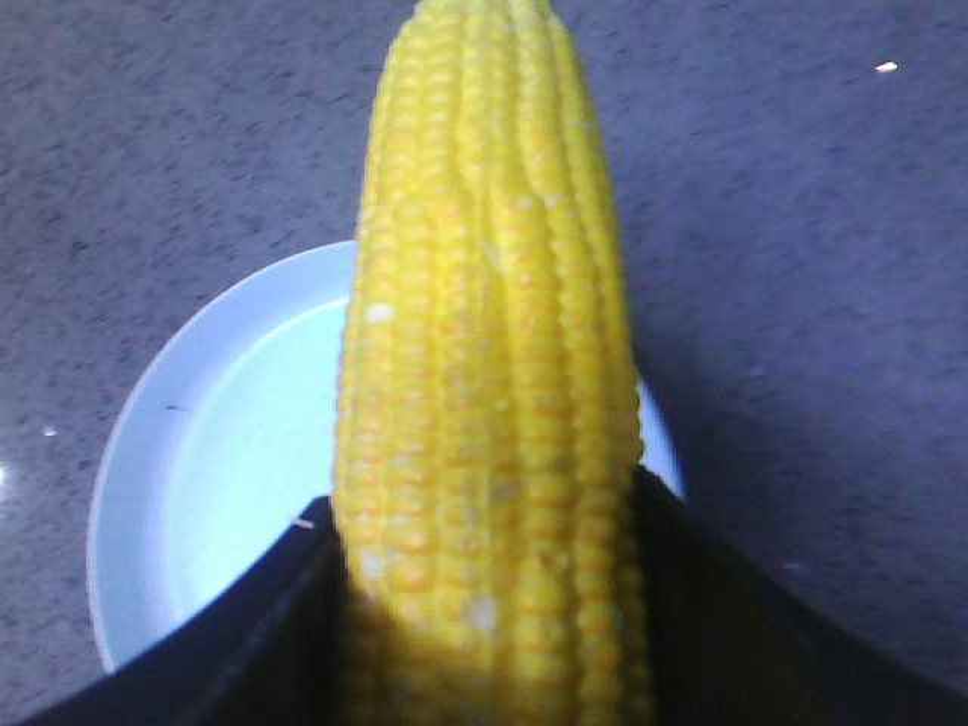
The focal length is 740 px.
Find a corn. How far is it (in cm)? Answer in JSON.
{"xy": [489, 446], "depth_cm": 8.9}
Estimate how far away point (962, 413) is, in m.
0.228
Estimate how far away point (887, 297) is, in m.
0.245
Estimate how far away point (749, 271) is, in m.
0.255
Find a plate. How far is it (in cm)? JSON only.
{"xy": [220, 445], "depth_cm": 26.0}
